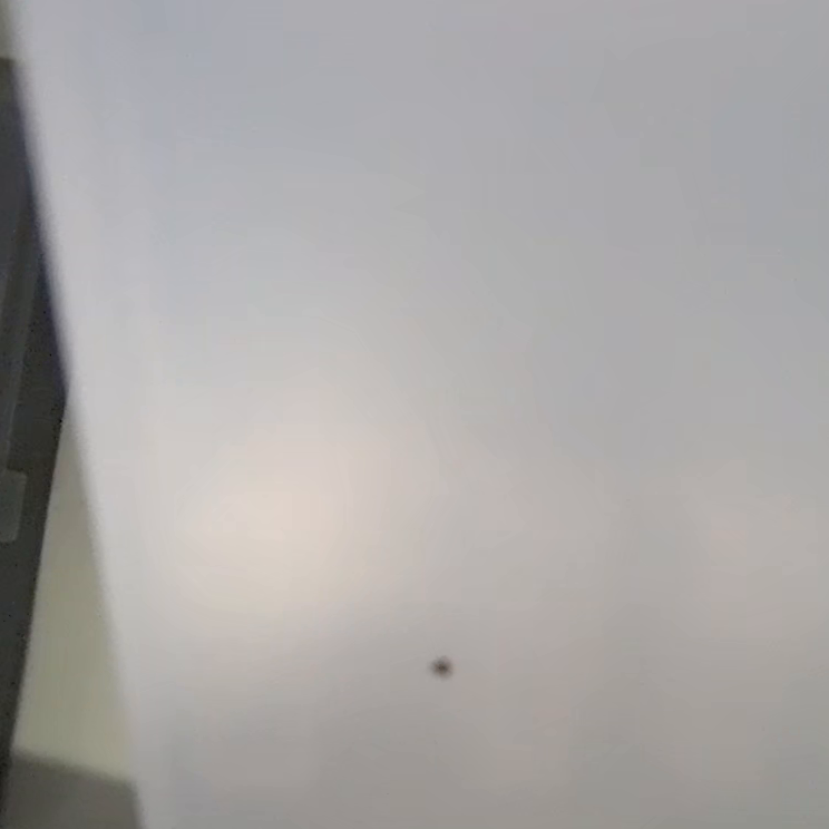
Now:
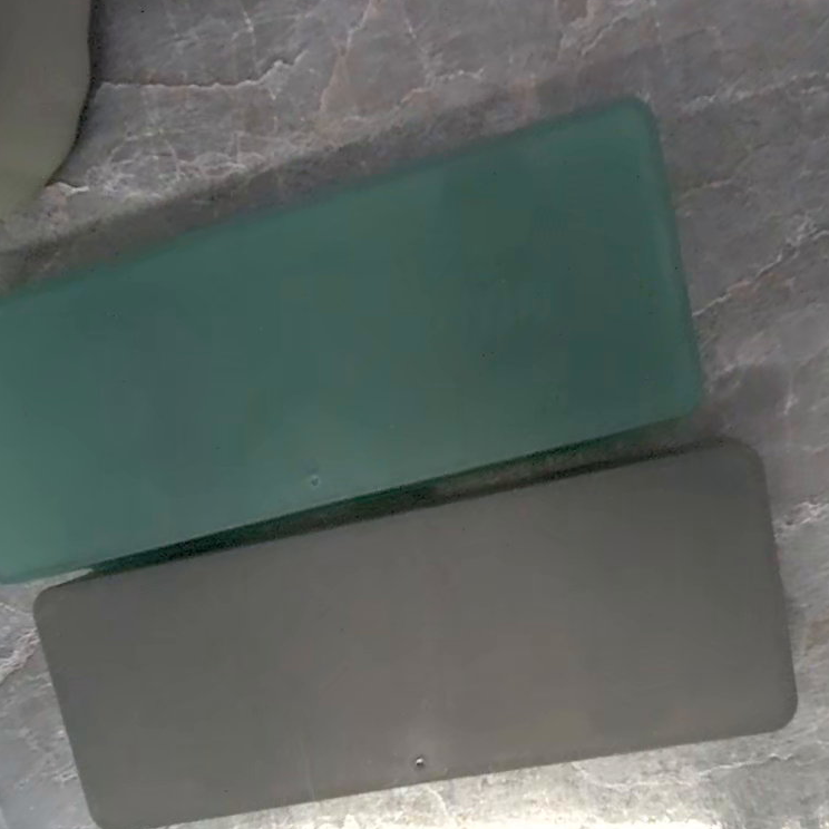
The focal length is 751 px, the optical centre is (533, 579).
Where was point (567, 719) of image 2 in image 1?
out of view
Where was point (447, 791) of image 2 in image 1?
out of view
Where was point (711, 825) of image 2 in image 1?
out of view
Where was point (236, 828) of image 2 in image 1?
out of view
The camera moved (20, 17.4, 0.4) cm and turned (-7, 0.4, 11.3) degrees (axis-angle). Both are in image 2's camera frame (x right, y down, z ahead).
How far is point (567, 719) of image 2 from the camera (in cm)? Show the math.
Same point in image 1: out of view, so can't triangulate
Depth ≈ 18.6 cm
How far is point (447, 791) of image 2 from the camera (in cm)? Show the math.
Same point in image 1: out of view, so can't triangulate
Depth ≈ 22.2 cm
